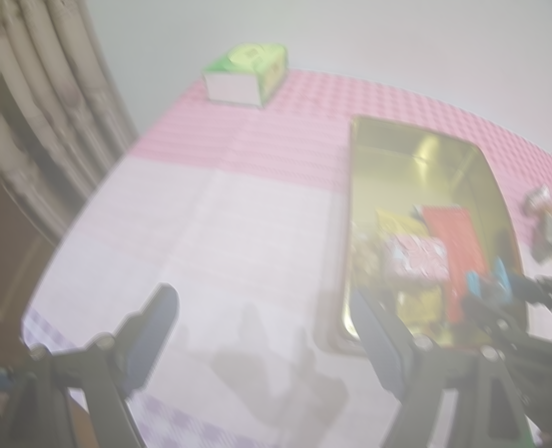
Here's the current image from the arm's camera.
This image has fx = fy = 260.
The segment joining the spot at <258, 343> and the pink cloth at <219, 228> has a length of eleven centimetres.
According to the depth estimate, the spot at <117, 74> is fifty-four centimetres from the camera.
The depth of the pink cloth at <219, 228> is twenty-four centimetres.
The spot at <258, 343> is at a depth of eighteen centimetres.
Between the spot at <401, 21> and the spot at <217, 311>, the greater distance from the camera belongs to the spot at <401, 21>.
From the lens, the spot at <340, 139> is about thirty-one centimetres away.
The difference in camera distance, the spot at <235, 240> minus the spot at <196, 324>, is four centimetres.
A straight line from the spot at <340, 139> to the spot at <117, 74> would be sixty-six centimetres long.
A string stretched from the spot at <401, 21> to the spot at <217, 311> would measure forty-nine centimetres.
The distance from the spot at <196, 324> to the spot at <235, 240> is eight centimetres.
